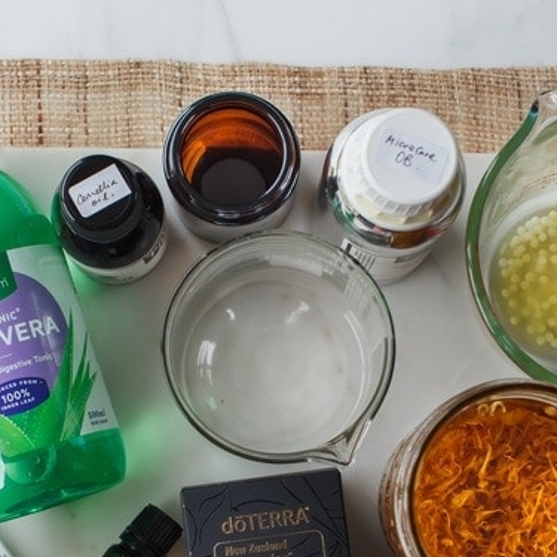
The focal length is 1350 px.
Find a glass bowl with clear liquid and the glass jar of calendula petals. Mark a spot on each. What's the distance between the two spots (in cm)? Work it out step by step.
Glass bowl with clear liquid: pixel (278, 349), depth: about 59.5 cm
Glass jar of calendula petals: pixel (514, 502), depth: about 54.8 cm
Difference across the image: about 11.5 cm
Depth difference = 59.5 - 54.8 = 4.7 cm
Total distance = sqrt(difference across the image^2 + depth difference^2) = sqrt(11.5^2 + 4.7^2) = 12.4 cm
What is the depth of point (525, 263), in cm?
57.7
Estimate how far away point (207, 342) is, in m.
0.597
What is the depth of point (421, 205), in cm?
51.4
